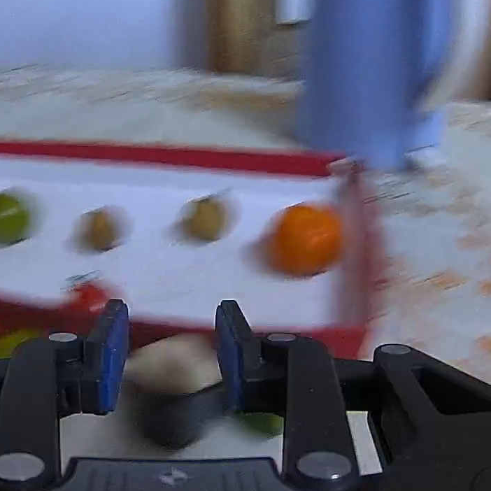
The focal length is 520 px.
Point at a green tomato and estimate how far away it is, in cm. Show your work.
Location: (4, 212)
Endpoints: (7, 191), (7, 245)
Size in pixels = 245 - 191 = 54 px
Real size ~ 3.5 cm
Distance from the camera = focal length * real size / size in pixels = 520 * 3.5 / 54 = 33.7 cm
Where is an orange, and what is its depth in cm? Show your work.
Location: (303, 244)
Endpoints: (268, 240), (341, 240)
Size in pixels = 341 - 268 = 73 px
Real size ~ 4.2 cm
Distance from the camera = focal length * real size / size in pixels = 520 * 4.2 / 73 = 29.9 cm
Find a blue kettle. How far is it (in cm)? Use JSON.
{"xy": [393, 38], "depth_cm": 39.4}
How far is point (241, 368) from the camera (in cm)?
9.6
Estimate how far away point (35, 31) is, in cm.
109.4
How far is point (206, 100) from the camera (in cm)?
64.1
